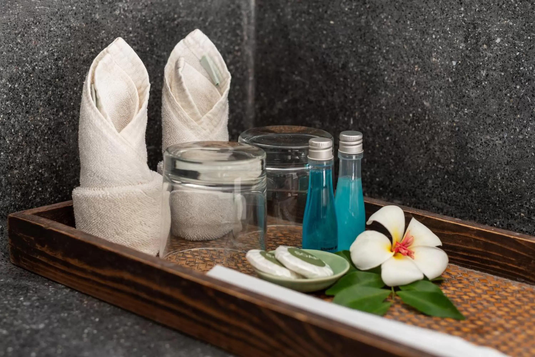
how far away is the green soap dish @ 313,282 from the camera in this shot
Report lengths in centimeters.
60.9 centimeters
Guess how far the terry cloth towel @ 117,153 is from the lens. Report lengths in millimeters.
663 millimeters
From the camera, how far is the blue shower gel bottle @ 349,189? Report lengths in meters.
0.675 meters
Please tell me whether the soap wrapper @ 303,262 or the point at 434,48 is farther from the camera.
the point at 434,48
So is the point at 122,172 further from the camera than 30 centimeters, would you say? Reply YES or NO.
YES
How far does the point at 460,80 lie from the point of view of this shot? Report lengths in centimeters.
74.2 centimeters
